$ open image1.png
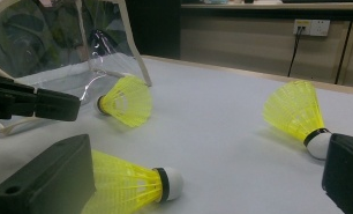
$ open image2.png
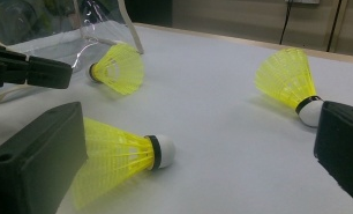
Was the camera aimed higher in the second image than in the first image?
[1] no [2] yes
[1] no
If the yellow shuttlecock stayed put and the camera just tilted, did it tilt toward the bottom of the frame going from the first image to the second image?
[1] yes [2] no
[1] yes
